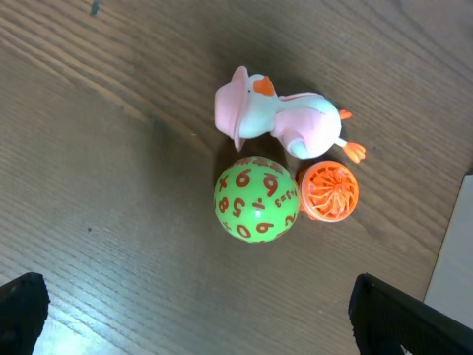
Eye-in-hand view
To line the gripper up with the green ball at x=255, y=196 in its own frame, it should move 4.3 cm to the right and 3.7 cm down.
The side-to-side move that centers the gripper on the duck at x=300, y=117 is 8.4 cm to the right.
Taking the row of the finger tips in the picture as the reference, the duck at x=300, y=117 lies above it.
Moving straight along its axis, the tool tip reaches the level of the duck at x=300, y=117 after 17.5 cm.
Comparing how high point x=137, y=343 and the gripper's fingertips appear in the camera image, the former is lower.
